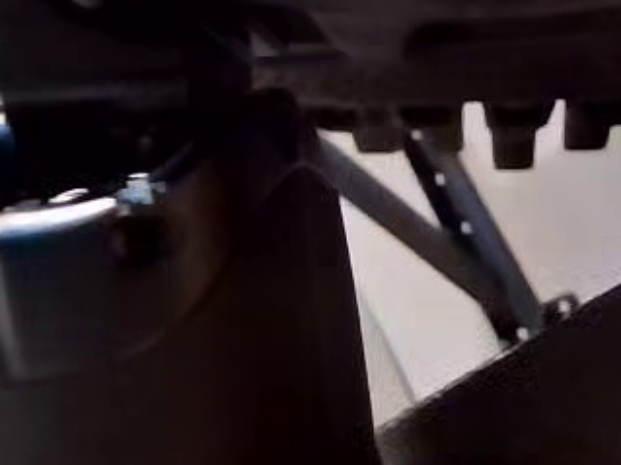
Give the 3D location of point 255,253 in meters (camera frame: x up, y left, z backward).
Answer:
(-0.002, 0.005, -0.064)

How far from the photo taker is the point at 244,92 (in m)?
0.07

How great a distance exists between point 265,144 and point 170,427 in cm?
2.9

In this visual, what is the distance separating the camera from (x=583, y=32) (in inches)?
2.40

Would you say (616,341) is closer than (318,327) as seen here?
No

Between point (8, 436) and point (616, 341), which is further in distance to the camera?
point (616, 341)

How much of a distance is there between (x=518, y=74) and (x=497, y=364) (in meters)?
0.07

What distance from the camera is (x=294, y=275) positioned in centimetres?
6.8

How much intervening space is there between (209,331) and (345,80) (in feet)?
0.14

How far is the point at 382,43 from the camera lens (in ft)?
0.23

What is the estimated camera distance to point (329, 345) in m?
0.07

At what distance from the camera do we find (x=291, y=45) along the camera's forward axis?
0.242ft

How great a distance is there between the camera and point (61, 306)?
0.173ft

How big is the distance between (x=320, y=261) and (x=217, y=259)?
0.050ft

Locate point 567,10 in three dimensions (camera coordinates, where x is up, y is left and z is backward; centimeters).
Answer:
(2.2, -2.5, -5.4)

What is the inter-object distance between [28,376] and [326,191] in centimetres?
3.6

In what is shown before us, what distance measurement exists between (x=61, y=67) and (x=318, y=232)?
3.1 centimetres

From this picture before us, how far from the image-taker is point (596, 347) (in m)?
0.12

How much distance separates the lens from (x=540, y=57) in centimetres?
7.0

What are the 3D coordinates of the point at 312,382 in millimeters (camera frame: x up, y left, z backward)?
(-17, -1, -70)
